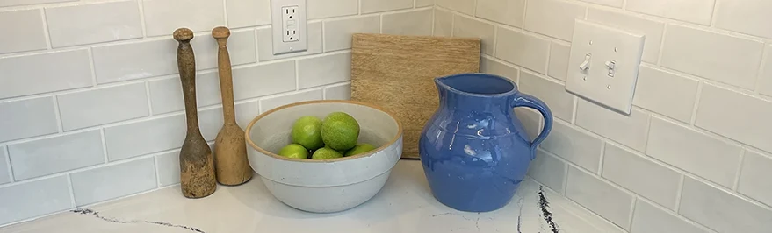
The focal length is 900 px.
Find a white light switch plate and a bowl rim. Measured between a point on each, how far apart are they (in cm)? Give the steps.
White light switch plate: pixel (600, 62), depth ≈ 131.8 cm
Bowl rim: pixel (328, 159), depth ≈ 131.2 cm
Difference across the image ≈ 42.1 cm
Depth difference = 131.8 - 131.2 = 0.6 cm
Distance = √(difference across the image² + depth difference²) = √(42.1² + 0.6²) = 42.1 cm
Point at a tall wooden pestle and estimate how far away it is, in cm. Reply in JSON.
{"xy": [193, 138], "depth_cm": 140.8}
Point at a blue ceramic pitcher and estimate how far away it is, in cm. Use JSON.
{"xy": [479, 142], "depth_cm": 133.2}
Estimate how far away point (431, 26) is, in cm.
165.7
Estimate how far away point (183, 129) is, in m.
1.45
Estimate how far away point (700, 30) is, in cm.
118.5
